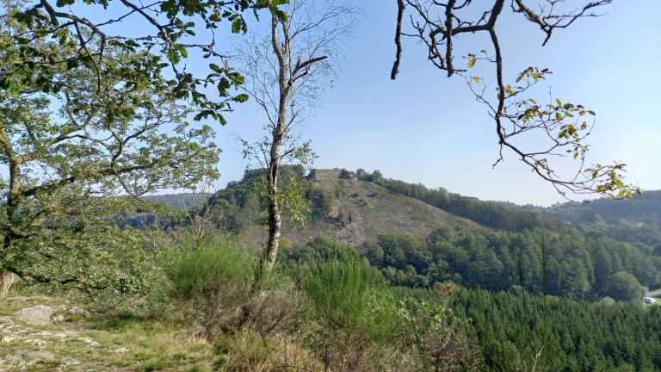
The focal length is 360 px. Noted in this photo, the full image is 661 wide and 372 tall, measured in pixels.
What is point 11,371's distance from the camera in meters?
3.29

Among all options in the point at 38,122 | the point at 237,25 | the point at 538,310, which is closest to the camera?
the point at 538,310

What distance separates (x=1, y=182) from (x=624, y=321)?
217 feet

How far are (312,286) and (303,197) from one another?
3083mm

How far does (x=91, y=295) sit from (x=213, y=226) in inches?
116

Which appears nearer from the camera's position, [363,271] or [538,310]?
[538,310]

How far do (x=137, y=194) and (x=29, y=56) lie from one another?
6607 mm

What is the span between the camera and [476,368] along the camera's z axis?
7.34 ft

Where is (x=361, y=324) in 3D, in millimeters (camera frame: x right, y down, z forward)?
(248, 1121, 2955)

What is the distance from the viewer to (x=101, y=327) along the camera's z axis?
5.43 metres

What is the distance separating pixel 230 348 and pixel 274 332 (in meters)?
0.53

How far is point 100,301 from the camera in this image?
23.7ft

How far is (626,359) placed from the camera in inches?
1427

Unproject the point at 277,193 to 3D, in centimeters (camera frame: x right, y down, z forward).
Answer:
(-91, 13, 627)

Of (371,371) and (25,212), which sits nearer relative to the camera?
(371,371)

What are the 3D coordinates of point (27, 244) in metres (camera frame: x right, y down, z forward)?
(-5.87, 1.12, 7.05)

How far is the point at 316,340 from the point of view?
3.62 metres

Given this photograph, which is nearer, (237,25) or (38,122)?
(237,25)

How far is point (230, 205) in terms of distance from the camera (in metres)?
18.2

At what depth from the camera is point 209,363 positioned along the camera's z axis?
152 inches

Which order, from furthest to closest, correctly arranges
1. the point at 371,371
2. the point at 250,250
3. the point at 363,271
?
1. the point at 250,250
2. the point at 363,271
3. the point at 371,371

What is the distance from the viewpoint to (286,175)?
6988 mm

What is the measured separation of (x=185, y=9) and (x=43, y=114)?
7.16 metres
